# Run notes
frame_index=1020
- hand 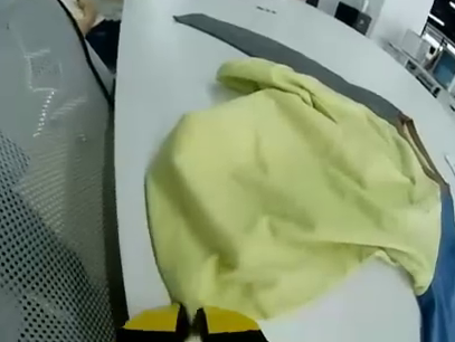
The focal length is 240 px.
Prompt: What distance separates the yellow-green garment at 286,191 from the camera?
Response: 16.8 cm.

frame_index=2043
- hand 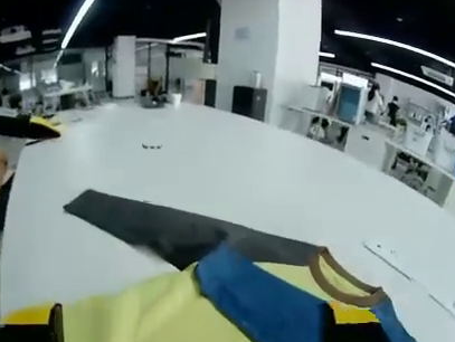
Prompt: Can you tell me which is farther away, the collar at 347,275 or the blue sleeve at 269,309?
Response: The collar.

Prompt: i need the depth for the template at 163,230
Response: 36.4 cm.

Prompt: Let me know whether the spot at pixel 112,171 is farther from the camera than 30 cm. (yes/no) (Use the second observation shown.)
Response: Yes.

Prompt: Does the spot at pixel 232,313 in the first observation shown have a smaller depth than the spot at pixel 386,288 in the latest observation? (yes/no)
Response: Yes.

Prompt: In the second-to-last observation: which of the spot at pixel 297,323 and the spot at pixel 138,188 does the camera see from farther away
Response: The spot at pixel 138,188.

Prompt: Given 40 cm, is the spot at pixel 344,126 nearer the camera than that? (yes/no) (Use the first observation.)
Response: Yes.

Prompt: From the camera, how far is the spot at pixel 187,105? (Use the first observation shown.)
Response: 22.0 cm.

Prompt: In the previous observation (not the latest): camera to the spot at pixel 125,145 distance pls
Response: 17.5 cm.

